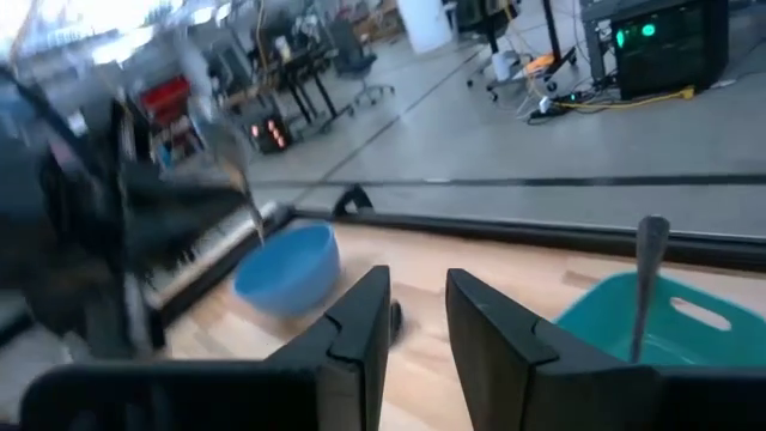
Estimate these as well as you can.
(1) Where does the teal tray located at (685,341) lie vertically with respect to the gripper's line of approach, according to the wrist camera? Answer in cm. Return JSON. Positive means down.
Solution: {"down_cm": 12.3}
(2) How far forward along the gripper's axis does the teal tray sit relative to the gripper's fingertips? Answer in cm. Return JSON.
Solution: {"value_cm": 13.1}
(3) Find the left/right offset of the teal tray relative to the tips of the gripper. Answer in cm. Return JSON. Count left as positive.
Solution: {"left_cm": -20.4}
